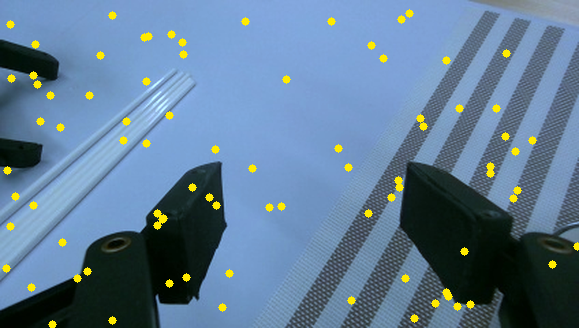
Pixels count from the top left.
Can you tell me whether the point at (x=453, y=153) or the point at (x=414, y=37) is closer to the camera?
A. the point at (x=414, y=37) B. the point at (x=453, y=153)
B
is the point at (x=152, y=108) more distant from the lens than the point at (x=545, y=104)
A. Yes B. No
A
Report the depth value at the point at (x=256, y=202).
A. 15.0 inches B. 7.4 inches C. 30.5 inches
B
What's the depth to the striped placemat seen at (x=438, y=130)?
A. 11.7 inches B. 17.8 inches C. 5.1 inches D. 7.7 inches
D
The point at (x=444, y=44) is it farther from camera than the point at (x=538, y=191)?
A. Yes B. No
A
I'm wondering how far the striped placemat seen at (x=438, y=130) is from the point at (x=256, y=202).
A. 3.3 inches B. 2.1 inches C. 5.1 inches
C
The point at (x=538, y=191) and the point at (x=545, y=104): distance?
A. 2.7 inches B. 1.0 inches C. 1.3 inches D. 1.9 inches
A
